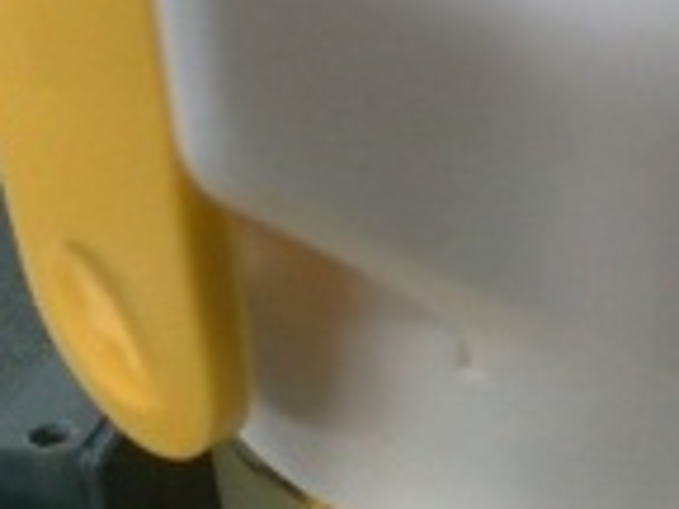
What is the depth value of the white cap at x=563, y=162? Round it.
About 4 cm.
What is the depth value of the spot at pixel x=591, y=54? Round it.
About 4 cm.
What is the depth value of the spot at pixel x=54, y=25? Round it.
About 5 cm.
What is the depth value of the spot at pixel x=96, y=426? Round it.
About 7 cm.
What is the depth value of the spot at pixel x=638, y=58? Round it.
About 4 cm.
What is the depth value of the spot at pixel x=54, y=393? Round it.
About 8 cm.
